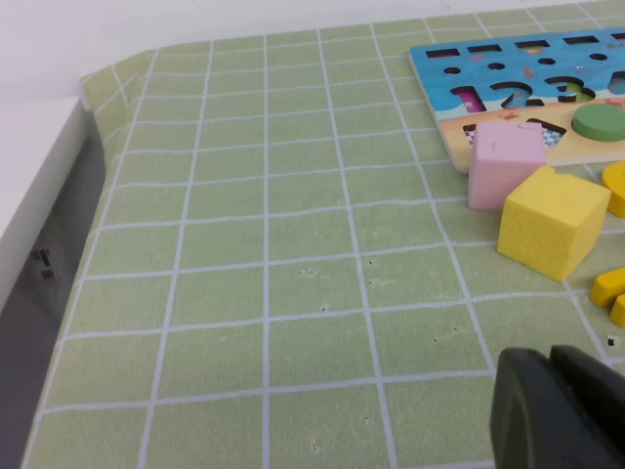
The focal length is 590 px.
range to the white ledge at (39, 185) (centimetres): 46.8
point (180, 435) distance from lens (centimetres): 23.7
depth excess of point (585, 245) over point (610, 401) (centimetres): 19.8
camera range to point (335, 269) (centimetres): 30.7
closer to viewer point (182, 193) vs point (452, 399): point (452, 399)
point-to-point distance point (162, 428)–the white ledge at (39, 185) (centimetres): 29.9
lens-to-point (162, 428) distance (centimetres): 24.0
